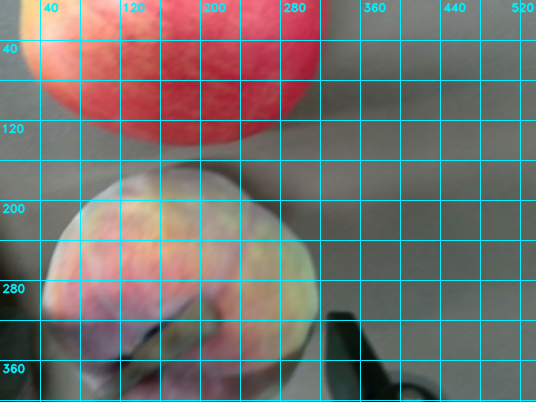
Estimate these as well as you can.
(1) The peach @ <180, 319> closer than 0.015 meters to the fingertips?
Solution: No.
